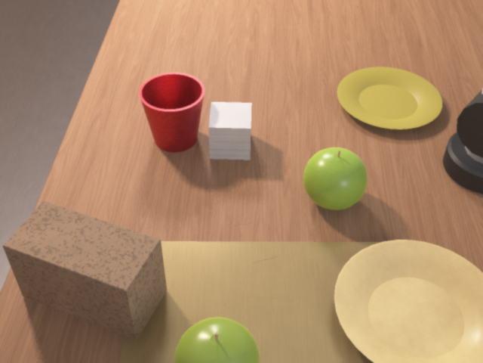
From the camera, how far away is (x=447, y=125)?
924 millimetres

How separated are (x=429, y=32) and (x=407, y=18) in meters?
0.059

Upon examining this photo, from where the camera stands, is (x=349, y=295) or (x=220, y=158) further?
(x=220, y=158)

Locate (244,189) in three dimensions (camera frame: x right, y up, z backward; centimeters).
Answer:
(0.4, -1.1, -82.3)

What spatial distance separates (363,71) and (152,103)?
0.355 meters

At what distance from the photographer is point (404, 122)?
0.912 meters

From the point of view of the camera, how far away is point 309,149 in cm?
88.3

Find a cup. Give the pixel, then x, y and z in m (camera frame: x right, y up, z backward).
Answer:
(173, 122), at (-0.091, 0.078, -0.825)

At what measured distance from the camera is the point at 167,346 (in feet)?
2.137

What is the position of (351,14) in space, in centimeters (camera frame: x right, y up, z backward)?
(20.7, 31.4, -116.1)

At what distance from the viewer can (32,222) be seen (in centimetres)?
65.6

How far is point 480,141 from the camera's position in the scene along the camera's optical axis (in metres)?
0.780

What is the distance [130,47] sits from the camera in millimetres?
1072

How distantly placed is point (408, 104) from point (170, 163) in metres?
0.382

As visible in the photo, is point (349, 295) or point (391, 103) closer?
point (349, 295)

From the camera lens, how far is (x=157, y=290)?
0.673m

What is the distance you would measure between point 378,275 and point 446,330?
9.4 cm

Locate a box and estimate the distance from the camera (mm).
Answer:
(88, 268), 613 mm

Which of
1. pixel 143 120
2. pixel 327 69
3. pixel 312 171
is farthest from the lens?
pixel 327 69
